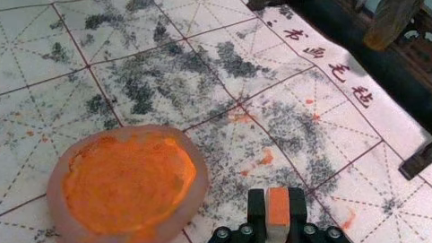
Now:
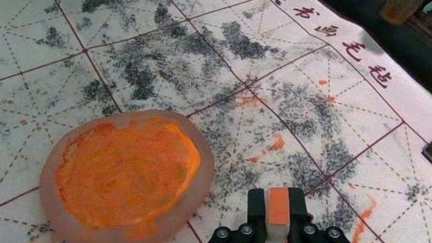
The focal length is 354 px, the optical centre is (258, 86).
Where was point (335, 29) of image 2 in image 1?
[322, 51]
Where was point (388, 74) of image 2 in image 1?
[370, 95]
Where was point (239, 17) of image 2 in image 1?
[233, 37]
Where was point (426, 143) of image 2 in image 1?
[402, 160]
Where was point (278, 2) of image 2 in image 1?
[269, 23]
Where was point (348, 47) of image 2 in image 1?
[333, 69]
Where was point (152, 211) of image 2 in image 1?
[152, 219]
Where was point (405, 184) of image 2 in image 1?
[382, 198]
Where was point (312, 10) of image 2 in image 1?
[301, 32]
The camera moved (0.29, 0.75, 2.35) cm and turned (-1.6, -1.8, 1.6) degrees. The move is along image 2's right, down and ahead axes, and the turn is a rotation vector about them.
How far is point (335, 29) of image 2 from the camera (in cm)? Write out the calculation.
Same point in image 1: (322, 51)
Lens distortion: small
Corrected for the turn = (322, 51) rotated by (1.6, 1.8, -1.6) degrees = (333, 39)
Shift in y = 39 - 29 = 10 px
Pixels from centre = 39 - 86 = -47 px
Depth = (focal length · move down - pixels from centre · move ahead) / shift = (354 · 0.75 - (-47) · 2.35) / 10 = (265.5 - (-110.45)) / 10 = 375.95 / 10 = 37.6 cm
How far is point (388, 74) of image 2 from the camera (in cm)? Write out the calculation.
Same point in image 1: (370, 95)
Lens distortion: small
Corrected for the turn = (370, 95) rotated by (1.6, 1.8, -1.6) degrees = (382, 82)
Shift in y = 82 - 74 = 8 px, too small to triangulate
Depth ≈ 33.6 cm
